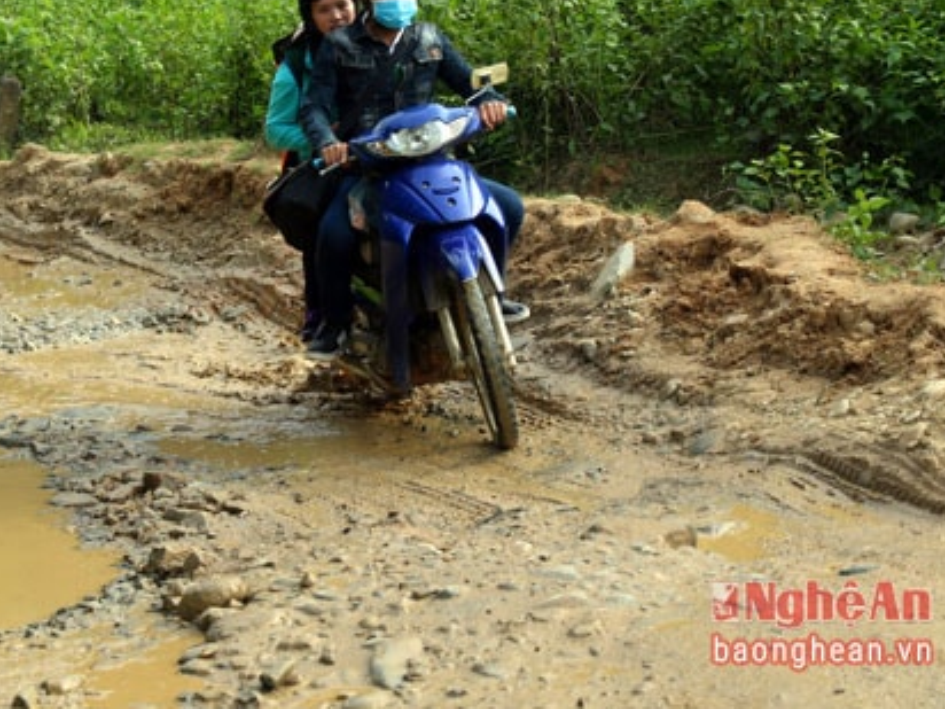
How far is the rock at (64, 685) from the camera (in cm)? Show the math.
Endpoints: (41, 687), (82, 679)
Actual size ≈ 10.0 cm
Apparent size = √((82 − 41)² + (687 − 679)²) = 42 px
Focal length ≈ 1400 px
Depth = focal length × actual size ÷ apparent size = 1400 × 10.0 ÷ 42 = 333.3 cm
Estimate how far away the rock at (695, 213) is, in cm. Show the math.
Endpoints: (673, 214), (717, 215)
Actual size ≈ 21.9 cm
Apparent size = √((717 − 673)² + (215 − 214)²) = 44 px
Depth = focal length × actual size ÷ apparent size = 1400 × 21.9 ÷ 44 = 696.8 cm
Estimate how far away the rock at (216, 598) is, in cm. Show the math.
Endpoints: (176, 611), (247, 584)
Actual size ≈ 20.0 cm
Apparent size = √((247 − 176)² + (611 − 584)²) = 76 px
Depth = focal length × actual size ÷ apparent size = 1400 × 20.0 ÷ 76 = 368.4 cm
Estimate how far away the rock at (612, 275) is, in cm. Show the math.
Endpoints: (635, 245), (590, 297)
Actual size ≈ 33.5 cm
Apparent size = √((635 − 590)² + (297 − 245)²) = 69 px
Depth = focal length × actual size ÷ apparent size = 1400 × 33.5 ÷ 69 = 679.7 cm
